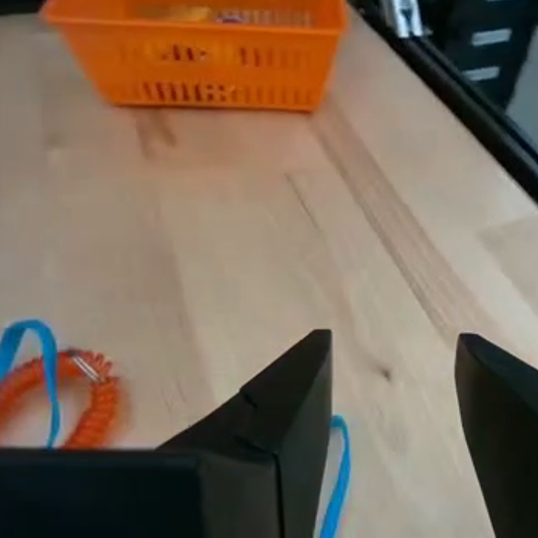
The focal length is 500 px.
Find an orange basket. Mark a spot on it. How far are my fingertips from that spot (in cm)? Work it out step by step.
Where the fingertips would meet: pixel (389, 352), depth: about 11.0 cm
Orange basket: pixel (189, 44), depth: about 24.8 cm
Ahead = object depth - fingertip depth = 24.8 - 11.0 = 13.8 cm
Right of the fingertips: about -8.7 cm
Down from the fingertips: about -12.9 cm
Total distance = sqrt(ahead^2 + right^2 + down^2) = sqrt(13.8^2 + (-8.7)^2 + (-12.9)^2) = 20.8 cm
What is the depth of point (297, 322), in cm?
19.6
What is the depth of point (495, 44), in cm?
49.9
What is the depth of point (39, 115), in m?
0.270
